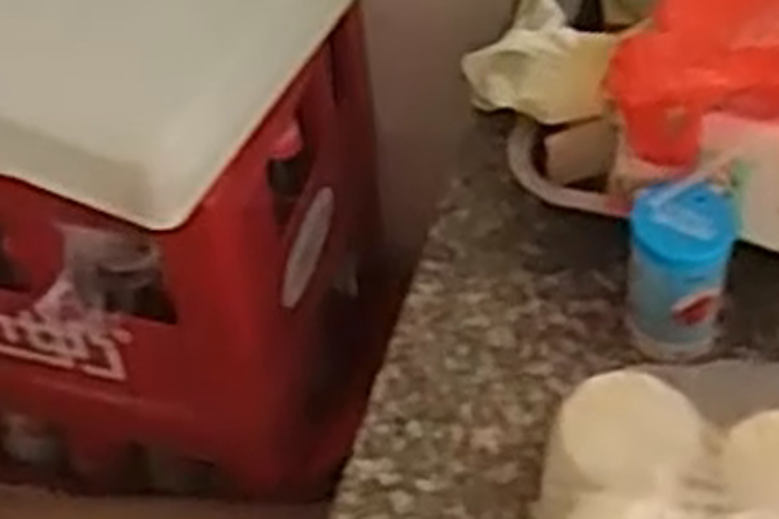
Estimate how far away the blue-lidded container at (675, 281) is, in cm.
71.2
